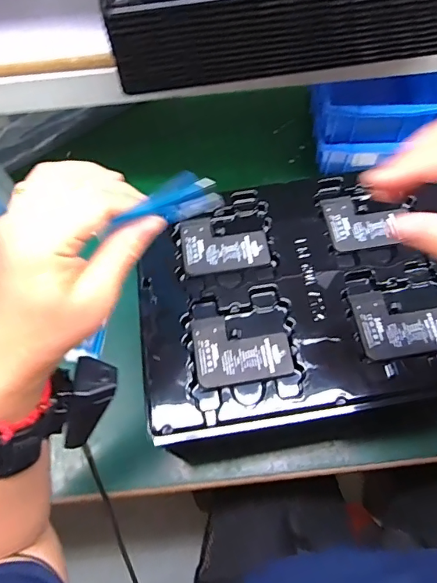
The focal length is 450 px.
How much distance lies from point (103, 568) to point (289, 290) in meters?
0.401

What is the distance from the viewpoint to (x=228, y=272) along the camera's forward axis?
1.309 feet

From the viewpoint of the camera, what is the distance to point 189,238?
41.4 cm

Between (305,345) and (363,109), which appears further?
(363,109)

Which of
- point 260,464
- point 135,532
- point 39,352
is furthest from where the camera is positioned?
point 135,532

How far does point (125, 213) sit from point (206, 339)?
0.513 ft

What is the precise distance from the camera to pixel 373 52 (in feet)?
1.272

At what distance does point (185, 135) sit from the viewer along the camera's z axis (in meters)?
0.654

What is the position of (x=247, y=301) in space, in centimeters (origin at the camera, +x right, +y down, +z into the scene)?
(2.5, 0.8, 38.2)

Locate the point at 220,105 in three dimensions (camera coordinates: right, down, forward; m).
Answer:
(0.003, -0.272, 0.639)

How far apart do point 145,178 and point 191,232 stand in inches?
11.59

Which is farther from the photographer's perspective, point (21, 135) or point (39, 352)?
point (21, 135)

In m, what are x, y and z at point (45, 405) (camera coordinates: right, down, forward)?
(-0.106, 0.069, 0.287)

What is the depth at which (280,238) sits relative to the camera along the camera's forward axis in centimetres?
40.3

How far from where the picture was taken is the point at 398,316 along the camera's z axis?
37.2 centimetres

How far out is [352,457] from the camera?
0.462 m

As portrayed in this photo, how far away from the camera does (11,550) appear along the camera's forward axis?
1.054ft

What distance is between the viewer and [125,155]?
25.99 inches

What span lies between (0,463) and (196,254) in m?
0.214

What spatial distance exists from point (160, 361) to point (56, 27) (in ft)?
1.623

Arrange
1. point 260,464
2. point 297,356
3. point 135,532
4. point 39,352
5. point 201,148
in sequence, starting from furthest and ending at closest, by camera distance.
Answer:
1. point 201,148
2. point 135,532
3. point 260,464
4. point 297,356
5. point 39,352

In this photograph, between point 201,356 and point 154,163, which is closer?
point 201,356

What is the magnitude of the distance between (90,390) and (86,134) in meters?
0.457
